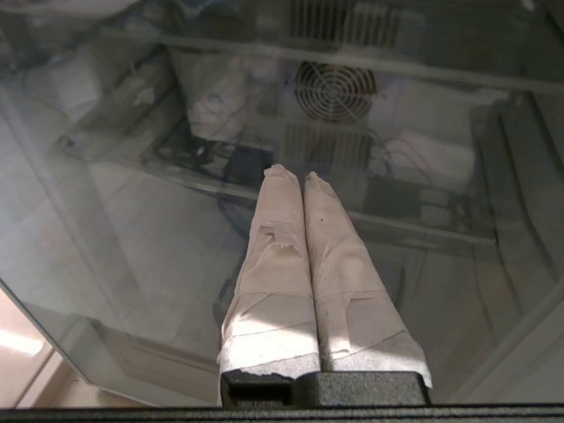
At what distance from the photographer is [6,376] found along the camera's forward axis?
40.0 cm

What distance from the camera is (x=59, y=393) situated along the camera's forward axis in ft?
1.29

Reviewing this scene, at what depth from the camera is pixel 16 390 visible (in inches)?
15.33

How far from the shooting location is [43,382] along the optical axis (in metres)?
0.38

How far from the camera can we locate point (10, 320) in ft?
1.47

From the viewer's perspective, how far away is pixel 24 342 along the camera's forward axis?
42.8cm
